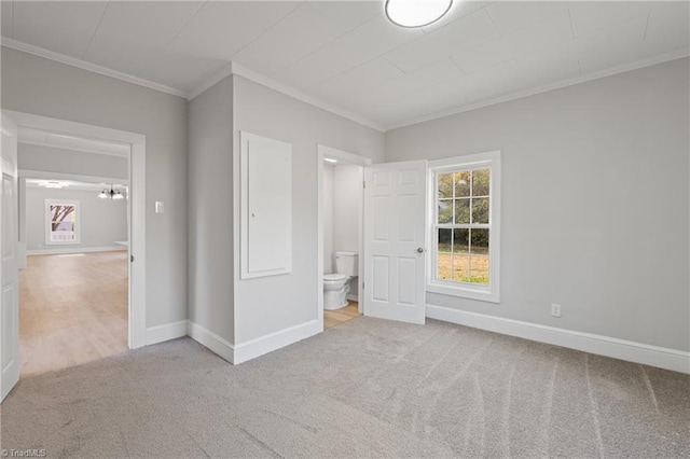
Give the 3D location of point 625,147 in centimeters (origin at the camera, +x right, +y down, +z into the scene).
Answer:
(250, -74, 282)

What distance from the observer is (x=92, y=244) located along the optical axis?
1263cm

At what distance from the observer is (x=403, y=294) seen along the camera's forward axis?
3988 millimetres

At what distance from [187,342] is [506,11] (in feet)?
12.8

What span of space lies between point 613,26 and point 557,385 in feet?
8.66

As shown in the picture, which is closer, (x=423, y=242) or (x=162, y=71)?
(x=162, y=71)

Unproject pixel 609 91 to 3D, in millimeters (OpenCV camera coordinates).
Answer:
(2416, -1265, 2887)

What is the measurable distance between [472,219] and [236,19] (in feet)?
10.4

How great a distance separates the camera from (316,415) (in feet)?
6.65

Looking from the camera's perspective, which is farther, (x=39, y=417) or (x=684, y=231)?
(x=684, y=231)

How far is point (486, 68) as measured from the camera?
284 centimetres

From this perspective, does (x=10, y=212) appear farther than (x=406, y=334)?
No

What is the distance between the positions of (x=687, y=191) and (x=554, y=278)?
4.00 feet

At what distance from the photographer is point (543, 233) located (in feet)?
10.7

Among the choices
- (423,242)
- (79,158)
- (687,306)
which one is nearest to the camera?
(687,306)

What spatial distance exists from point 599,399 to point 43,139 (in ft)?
24.9

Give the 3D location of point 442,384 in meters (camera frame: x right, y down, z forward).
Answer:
(0.75, 1.19, 2.42)

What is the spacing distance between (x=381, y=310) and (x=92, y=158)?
5936 millimetres

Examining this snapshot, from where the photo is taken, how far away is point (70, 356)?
2.90 metres

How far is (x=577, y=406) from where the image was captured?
2113 millimetres

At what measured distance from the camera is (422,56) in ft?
8.65

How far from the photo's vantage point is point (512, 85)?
126 inches

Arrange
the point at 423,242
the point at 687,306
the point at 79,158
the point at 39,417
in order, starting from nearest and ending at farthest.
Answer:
the point at 39,417
the point at 687,306
the point at 423,242
the point at 79,158
